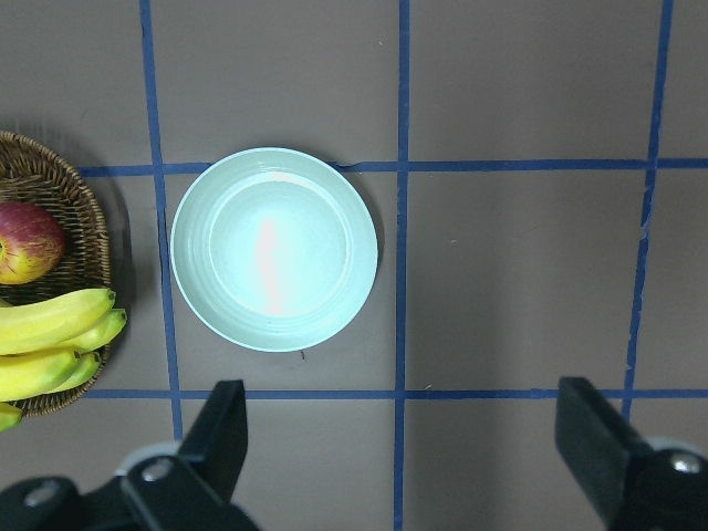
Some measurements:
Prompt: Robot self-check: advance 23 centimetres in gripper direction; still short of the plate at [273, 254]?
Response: Yes

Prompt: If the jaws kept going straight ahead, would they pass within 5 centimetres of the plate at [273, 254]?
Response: No

